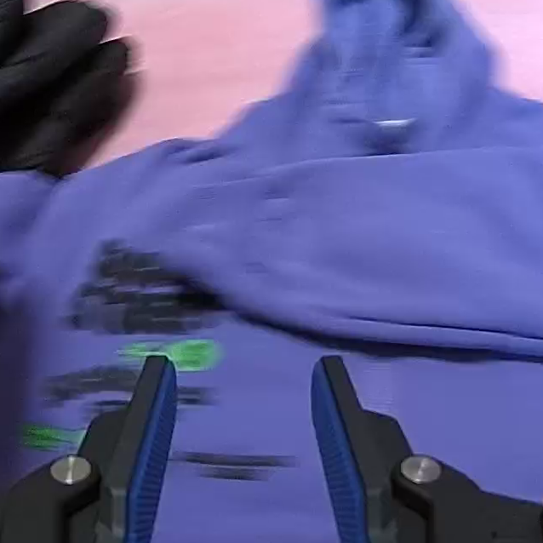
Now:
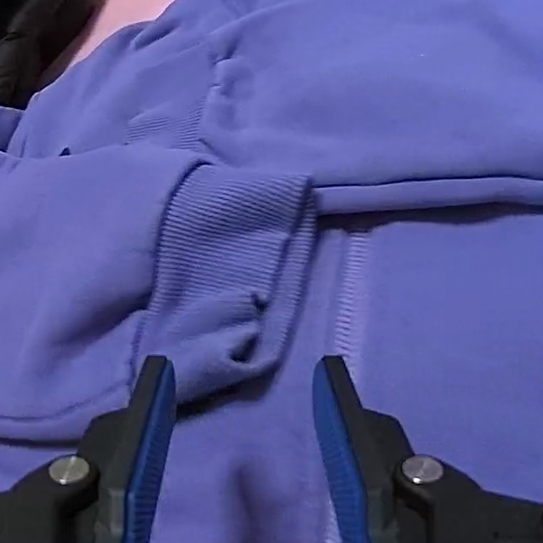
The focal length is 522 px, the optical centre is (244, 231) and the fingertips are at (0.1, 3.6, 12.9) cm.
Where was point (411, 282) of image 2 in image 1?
[416, 402]
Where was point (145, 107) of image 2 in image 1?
[195, 223]
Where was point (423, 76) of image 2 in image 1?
[438, 246]
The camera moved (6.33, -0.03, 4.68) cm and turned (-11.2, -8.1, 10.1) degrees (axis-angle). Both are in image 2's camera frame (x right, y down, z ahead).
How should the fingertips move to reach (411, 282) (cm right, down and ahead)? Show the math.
Same point in image 1: (416, 402)
Lens distortion: too large to triangulate
Estimated depth: about 15.9 cm
Right of the camera: about 5.3 cm
Down from the camera: about 1.6 cm
Offset = (right, down, depth) - fingertips = (5.3, 1.6, 15.9) - (0.1, 3.6, 12.9) = (5.2, -2.0, 3.0) cm
If I closed now, would that point be between the fingertips? no
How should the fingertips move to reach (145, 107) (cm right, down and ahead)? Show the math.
Same point in image 1: (195, 223)
Lens distortion: small
With the camera's turn undone = (195, 223) rotated by (11.2, 8.1, -10.1) degrees = (259, 122)
Shift in x = 259 - 145 = 114 px
Pixels from centre = 259 - 244 = 15 px
Depth = (focal length * move right - pixels from centre * move ahead) / shift = (522 * 6.33 - 15 * 4.68) / 114 = (3304.26 - 70.2) / 114 = 3234.06 / 114 = 28.4 cm
Right of the camera: about -5.5 cm
Down from the camera: about -6.9 cm
Offset = (right, down, depth) - fingertips = (-5.5, -6.9, 28.4) - (0.1, 3.6, 12.9) = (-5.6, -10.5, 15.5) cm
If I closed now, would that point be between the fingertips? no
